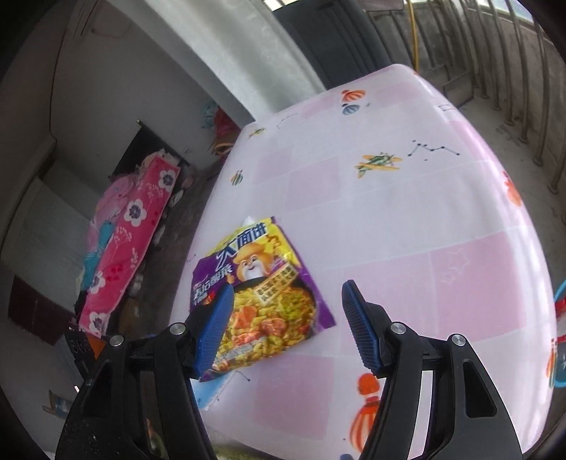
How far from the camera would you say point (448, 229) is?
About 17.6 centimetres
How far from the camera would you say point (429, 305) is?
About 15.4 centimetres
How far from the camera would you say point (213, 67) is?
About 59.1 centimetres
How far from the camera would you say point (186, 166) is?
About 224.6 centimetres
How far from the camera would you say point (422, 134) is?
About 24.9 centimetres
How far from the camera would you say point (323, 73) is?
About 76.7 centimetres
